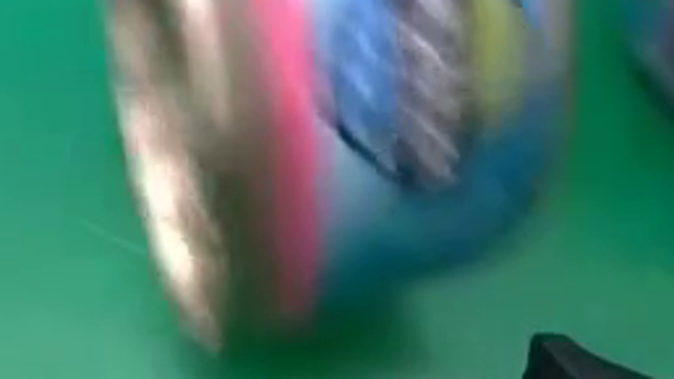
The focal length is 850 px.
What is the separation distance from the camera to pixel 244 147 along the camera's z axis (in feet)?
0.309

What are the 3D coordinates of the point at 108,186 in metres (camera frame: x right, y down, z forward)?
(-0.045, -0.001, 0.161)

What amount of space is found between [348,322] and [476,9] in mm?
72

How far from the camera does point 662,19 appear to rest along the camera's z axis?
0.568 feet

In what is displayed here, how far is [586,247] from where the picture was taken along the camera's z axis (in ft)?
0.555

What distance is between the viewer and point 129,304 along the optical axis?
0.152 meters

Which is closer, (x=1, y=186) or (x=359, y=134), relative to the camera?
(x=359, y=134)

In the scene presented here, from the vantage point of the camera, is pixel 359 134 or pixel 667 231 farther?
pixel 667 231

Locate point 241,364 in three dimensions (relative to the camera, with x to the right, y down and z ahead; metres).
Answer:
(-0.017, 0.031, 0.151)

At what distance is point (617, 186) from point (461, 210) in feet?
0.250

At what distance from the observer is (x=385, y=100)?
0.098 metres

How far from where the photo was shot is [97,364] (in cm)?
14.6

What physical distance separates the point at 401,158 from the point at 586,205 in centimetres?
8.1

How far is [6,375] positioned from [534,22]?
104mm

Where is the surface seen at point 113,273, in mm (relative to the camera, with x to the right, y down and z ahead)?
(-42, 16, 154)

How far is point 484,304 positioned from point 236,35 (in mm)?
88

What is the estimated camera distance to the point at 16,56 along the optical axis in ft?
0.556

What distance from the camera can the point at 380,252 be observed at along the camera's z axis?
4.25 inches

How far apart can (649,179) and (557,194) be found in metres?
0.018

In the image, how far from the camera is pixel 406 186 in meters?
0.104
